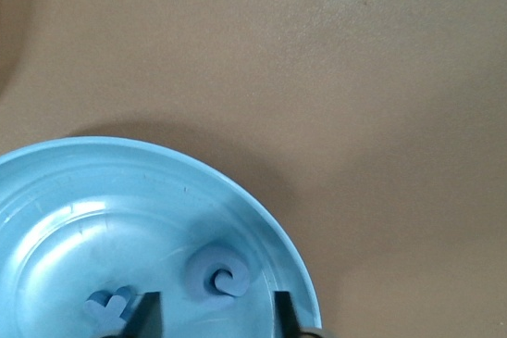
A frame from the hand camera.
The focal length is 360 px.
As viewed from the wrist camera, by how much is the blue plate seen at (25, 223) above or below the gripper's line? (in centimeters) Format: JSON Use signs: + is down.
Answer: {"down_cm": -3.6}
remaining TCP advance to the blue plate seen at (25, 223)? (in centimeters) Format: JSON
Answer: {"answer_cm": 1.7}
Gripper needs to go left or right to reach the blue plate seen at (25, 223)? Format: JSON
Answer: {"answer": "left"}
